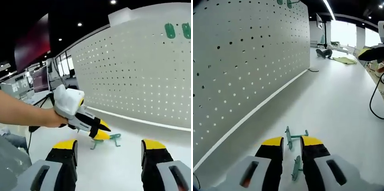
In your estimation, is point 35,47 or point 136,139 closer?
point 136,139

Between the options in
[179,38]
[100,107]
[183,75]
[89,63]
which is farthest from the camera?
[100,107]

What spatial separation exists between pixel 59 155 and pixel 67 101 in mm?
167

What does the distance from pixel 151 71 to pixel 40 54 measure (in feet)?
2.42

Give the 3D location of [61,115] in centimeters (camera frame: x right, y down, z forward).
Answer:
(-9.0, 5.3, 24.2)

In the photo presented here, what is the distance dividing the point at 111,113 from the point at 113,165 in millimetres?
269

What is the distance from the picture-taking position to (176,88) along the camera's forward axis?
0.661 feet

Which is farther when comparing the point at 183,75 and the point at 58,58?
the point at 58,58

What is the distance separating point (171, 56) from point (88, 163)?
0.38 meters

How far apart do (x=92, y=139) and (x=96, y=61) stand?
0.31 metres

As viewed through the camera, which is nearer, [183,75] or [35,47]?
[183,75]

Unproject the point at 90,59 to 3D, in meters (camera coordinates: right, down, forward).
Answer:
(-0.027, -0.161, 0.417)

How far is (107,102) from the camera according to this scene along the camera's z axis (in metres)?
0.44

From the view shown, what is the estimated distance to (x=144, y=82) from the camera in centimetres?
27.5

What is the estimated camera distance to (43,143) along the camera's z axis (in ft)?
1.14

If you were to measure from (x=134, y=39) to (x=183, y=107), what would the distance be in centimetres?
25.6

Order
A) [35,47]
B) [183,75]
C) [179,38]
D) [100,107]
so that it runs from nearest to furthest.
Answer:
1. [179,38]
2. [183,75]
3. [100,107]
4. [35,47]

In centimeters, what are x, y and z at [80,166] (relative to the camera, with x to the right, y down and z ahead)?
(-5.1, 20.3, 22.2)

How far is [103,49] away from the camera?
34.3 centimetres

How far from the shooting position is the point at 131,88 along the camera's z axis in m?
0.32

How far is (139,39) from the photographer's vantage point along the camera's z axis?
229 millimetres

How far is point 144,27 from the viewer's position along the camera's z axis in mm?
200

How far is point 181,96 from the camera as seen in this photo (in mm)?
196
